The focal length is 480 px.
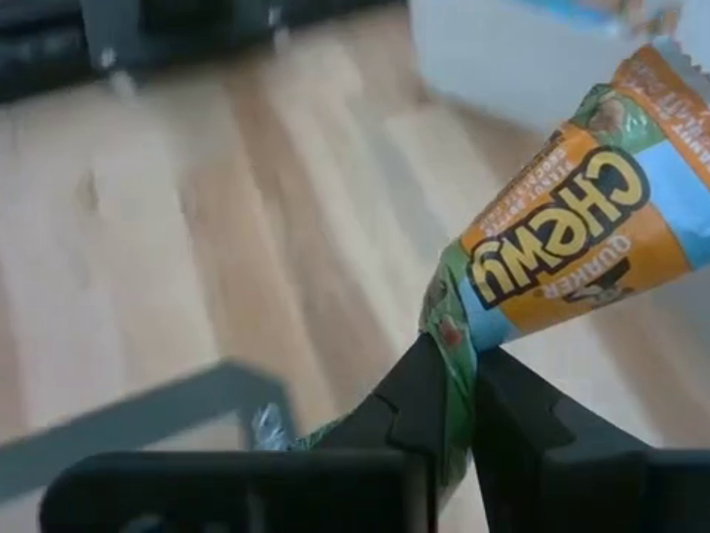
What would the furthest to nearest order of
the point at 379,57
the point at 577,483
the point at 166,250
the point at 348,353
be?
1. the point at 379,57
2. the point at 166,250
3. the point at 348,353
4. the point at 577,483

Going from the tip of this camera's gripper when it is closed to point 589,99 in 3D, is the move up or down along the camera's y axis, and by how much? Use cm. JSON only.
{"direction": "up", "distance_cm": 4.9}

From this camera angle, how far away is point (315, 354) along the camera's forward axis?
0.24 m

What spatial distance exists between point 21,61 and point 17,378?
201mm

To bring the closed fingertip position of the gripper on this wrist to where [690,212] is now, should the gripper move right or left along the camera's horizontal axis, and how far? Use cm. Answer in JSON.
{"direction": "right", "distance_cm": 3.3}

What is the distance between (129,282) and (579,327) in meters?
0.23

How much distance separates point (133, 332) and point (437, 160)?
191mm

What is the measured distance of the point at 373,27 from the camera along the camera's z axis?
35.1cm

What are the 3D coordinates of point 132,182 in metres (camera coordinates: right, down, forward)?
(-0.130, -0.049, 0.296)

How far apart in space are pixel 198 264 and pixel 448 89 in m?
0.18

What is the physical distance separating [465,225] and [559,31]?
4.26 inches

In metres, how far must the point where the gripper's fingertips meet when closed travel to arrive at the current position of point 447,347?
0.02

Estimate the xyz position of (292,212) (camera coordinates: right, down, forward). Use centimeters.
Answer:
(-3.5, -3.1, 27.8)

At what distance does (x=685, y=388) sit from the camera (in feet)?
0.70

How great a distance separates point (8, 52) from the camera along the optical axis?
0.32m

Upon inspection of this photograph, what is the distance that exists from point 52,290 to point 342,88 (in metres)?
0.21

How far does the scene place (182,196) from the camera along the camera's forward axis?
28.9cm

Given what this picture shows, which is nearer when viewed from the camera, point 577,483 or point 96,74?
point 577,483

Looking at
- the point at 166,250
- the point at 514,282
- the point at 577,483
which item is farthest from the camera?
the point at 166,250

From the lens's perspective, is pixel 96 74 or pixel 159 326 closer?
pixel 159 326

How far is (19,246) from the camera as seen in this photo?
28.1 centimetres

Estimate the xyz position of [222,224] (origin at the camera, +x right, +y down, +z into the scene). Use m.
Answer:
(-0.073, -0.024, 0.278)

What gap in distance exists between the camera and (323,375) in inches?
9.15

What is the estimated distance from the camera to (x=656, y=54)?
3.05 inches

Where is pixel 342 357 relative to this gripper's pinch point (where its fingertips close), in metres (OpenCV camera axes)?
(-0.027, 0.025, 0.128)

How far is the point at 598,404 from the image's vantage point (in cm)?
21.5
